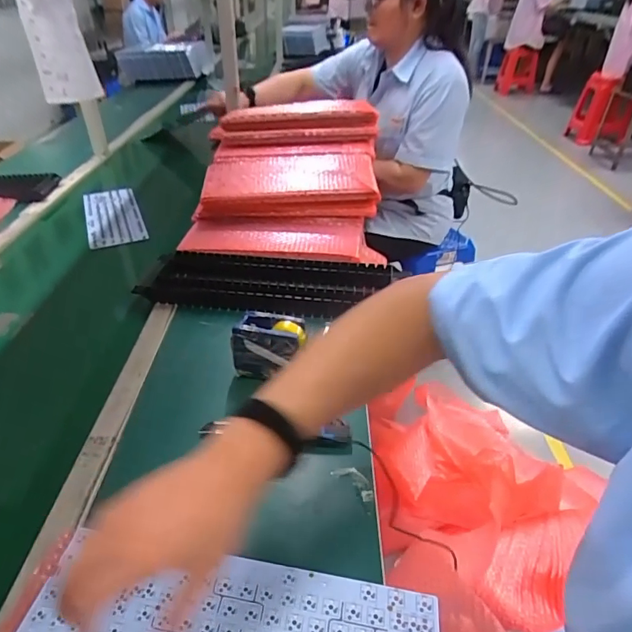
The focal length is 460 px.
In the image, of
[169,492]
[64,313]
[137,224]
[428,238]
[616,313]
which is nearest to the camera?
[616,313]

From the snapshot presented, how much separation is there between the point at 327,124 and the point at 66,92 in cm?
69.2

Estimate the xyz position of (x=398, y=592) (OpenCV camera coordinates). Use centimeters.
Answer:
(7.1, 24.5, 38.2)

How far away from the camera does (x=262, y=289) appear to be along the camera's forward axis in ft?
2.476

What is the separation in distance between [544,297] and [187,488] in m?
0.282

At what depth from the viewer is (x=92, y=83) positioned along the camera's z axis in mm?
551

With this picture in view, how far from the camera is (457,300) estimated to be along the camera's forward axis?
39.0 centimetres

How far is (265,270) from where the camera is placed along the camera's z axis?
832 millimetres

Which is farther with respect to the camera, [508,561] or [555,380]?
[508,561]

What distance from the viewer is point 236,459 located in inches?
13.15

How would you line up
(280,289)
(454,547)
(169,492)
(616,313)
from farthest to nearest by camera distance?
(454,547), (280,289), (169,492), (616,313)

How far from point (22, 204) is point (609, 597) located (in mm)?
1332

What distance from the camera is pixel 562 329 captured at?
30.6 cm

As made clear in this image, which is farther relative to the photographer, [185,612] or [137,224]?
[137,224]

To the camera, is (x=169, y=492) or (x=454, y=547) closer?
(x=169, y=492)

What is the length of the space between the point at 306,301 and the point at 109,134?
7.475 feet

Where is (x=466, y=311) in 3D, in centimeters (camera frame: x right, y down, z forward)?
(11.4, 0.1, 37.8)

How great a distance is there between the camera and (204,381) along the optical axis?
25.56 inches

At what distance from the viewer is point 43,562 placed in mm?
383

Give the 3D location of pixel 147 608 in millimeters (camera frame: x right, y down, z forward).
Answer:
(-147, 255, 354)

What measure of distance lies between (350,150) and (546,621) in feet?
3.586

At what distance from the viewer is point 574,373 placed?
0.300 metres

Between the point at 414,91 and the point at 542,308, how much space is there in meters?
1.198
